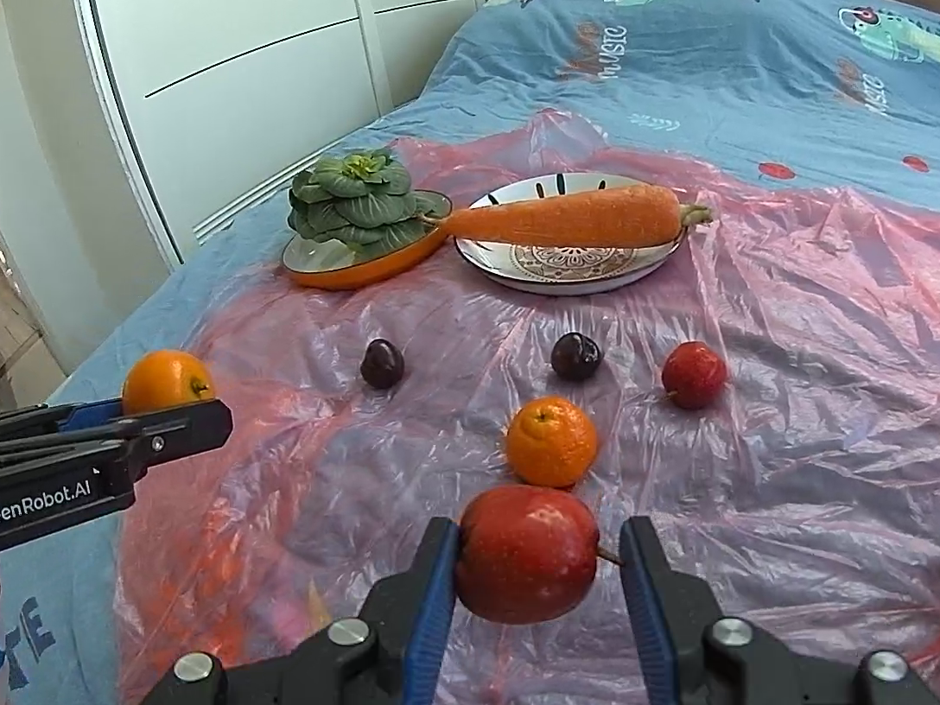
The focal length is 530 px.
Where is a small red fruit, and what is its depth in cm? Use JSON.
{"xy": [695, 372], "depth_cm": 27.0}
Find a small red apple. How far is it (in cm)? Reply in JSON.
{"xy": [527, 563], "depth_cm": 10.3}
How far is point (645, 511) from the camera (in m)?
0.238
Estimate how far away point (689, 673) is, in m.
0.067
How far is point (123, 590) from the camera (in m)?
0.225
